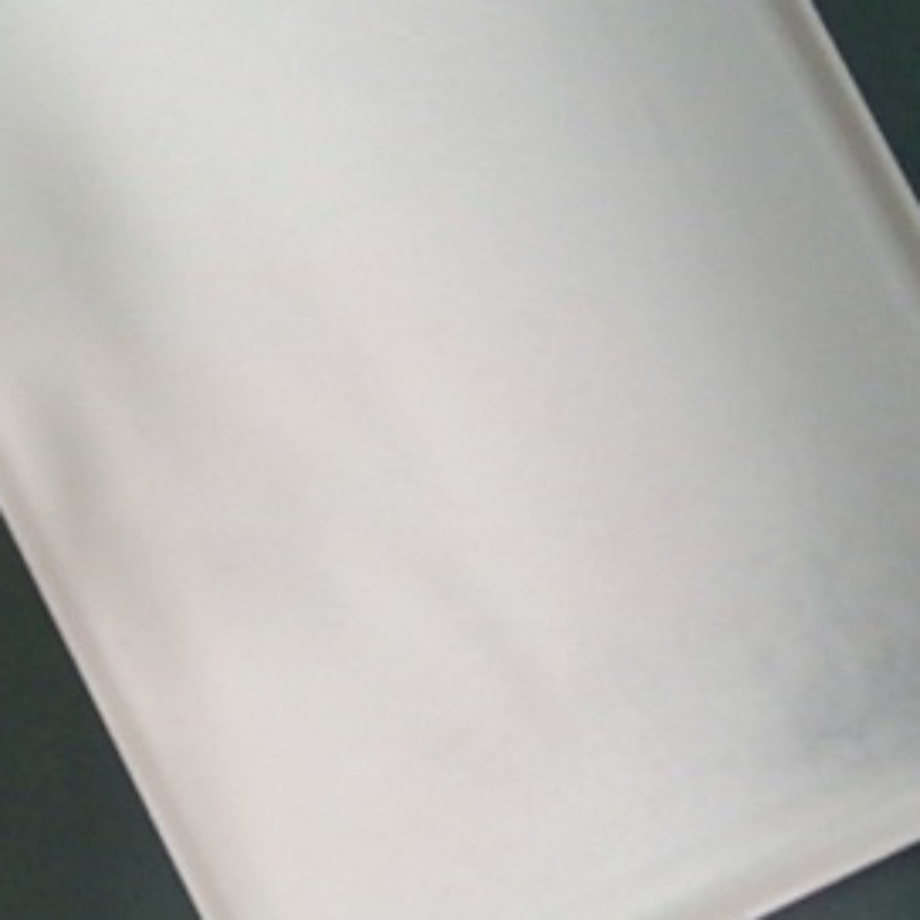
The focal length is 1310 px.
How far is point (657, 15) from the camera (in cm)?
37.1
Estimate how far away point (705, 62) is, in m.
0.370
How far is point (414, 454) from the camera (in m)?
0.374
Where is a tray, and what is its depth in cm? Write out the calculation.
Pixel: (556, 546)
Endpoints: (19, 537), (867, 123)
Span in the image = sqrt((867 - 19)^2 + (537 - 123)^2) = 944 px
Physical span ≈ 27.0 cm
Distance = focal length * physical span / span in the image = 1310 * 27.0 / 944 = 37.5 cm
